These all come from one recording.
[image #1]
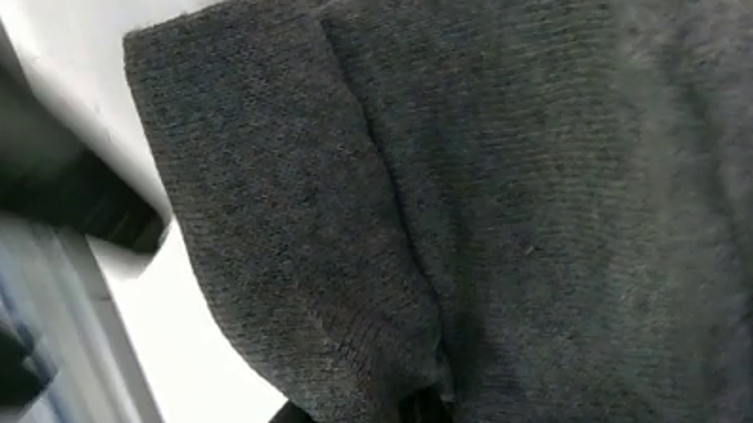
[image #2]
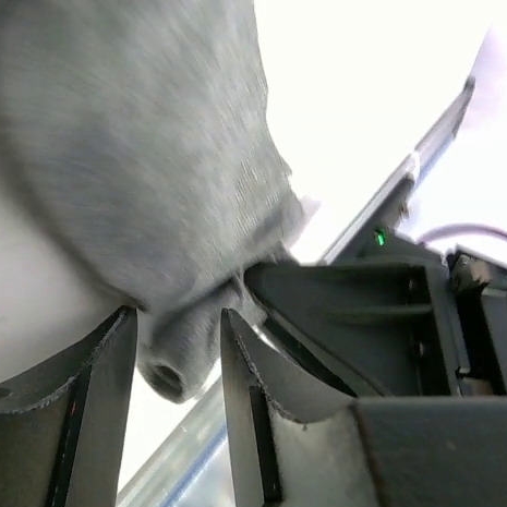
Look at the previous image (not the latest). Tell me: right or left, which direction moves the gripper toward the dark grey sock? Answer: right
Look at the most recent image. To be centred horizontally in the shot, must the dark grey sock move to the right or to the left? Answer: right
